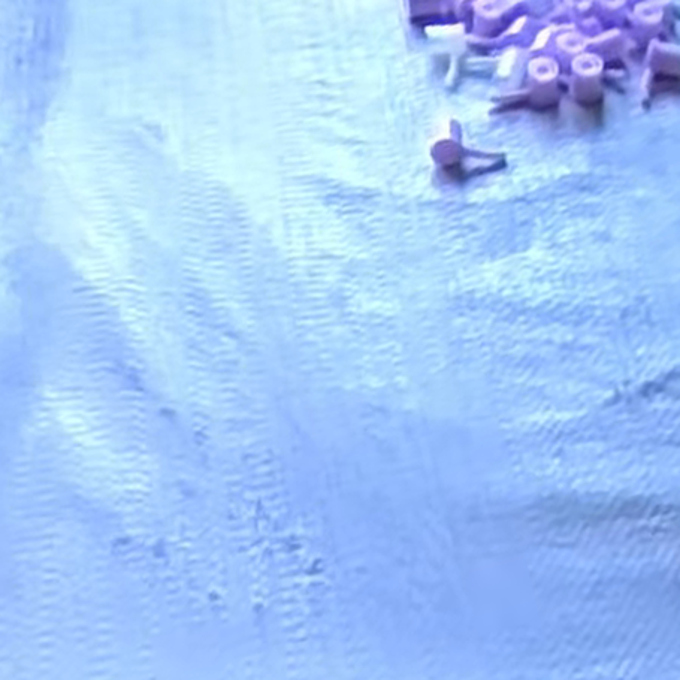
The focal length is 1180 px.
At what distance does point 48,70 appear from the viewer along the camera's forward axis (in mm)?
648

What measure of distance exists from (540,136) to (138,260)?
20.6cm

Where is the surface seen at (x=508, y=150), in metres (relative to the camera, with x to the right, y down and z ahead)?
(0.083, -0.094, 0.577)

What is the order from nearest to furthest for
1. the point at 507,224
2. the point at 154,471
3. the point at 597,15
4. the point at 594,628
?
the point at 594,628 < the point at 154,471 < the point at 507,224 < the point at 597,15

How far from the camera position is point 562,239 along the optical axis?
0.54 m

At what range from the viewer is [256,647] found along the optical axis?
0.44 m

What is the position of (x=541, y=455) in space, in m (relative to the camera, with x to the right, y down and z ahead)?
(0.080, 0.045, 0.475)

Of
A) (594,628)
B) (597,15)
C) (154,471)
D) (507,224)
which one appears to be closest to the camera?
(594,628)

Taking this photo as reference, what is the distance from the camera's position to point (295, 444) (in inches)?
19.28

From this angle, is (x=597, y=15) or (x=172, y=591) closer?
(x=172, y=591)

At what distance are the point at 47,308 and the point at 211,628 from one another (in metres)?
0.18

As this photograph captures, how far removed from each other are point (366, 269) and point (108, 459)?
141mm

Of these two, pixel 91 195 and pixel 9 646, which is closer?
pixel 9 646

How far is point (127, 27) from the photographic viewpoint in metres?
0.66

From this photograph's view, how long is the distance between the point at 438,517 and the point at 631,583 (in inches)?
2.97

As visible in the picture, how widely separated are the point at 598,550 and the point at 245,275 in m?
0.20

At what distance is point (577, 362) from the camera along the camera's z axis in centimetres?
49.7

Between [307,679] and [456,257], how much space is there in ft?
0.65

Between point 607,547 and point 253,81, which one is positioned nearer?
point 607,547

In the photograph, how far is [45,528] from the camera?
482 millimetres

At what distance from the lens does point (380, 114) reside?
0.60 metres

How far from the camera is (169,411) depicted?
50.6 centimetres

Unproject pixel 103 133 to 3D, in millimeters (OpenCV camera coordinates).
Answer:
(-122, -107, 611)
